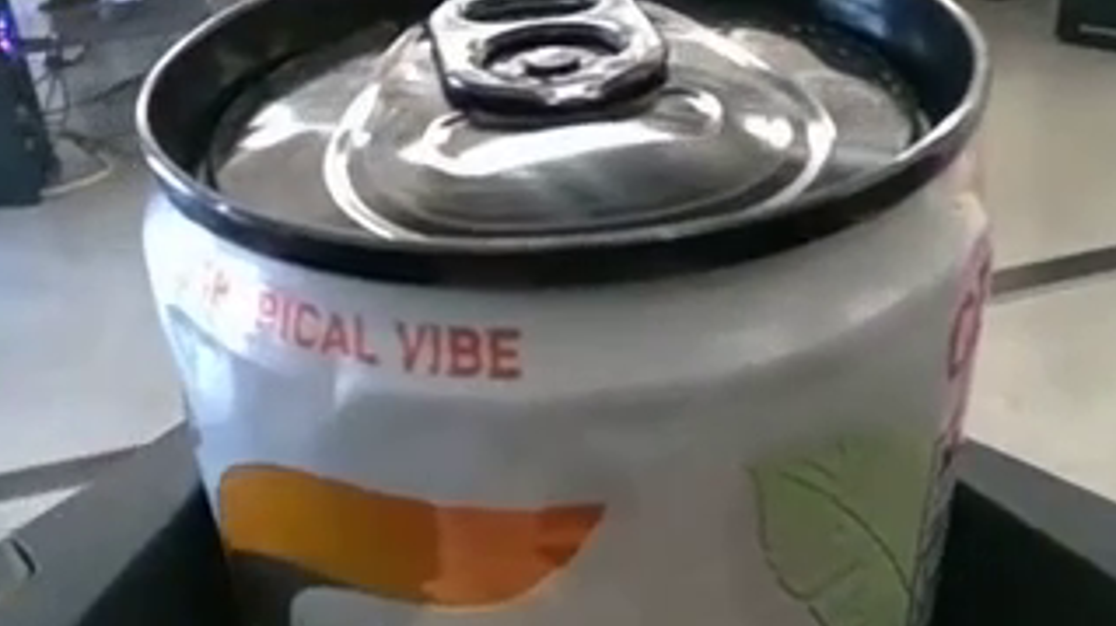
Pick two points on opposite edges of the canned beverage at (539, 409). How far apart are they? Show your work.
Physical size ≈ 5.1 cm
Endpoints: (187, 409), (960, 409)
Size in pixels = 960 − 187 = 773 px
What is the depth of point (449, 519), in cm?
6.8
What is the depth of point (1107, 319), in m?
2.006
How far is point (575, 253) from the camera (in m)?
0.062
